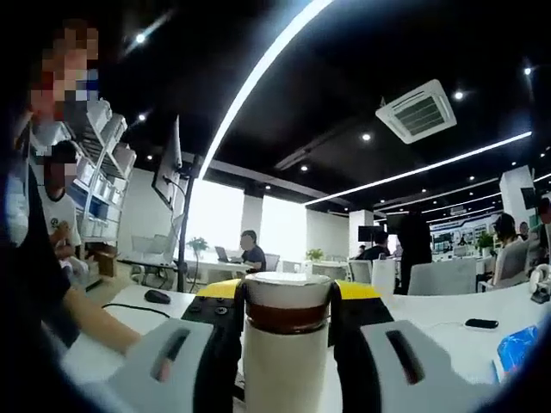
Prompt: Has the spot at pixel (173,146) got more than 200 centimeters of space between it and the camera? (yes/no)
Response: no

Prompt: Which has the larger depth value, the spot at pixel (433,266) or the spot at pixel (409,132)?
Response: the spot at pixel (409,132)

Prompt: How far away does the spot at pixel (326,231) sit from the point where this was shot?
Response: about 604 centimeters

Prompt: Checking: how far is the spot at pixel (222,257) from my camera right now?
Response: about 231 centimeters

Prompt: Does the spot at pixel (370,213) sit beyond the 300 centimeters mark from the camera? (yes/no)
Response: yes

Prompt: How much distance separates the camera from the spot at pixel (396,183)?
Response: about 427 centimeters

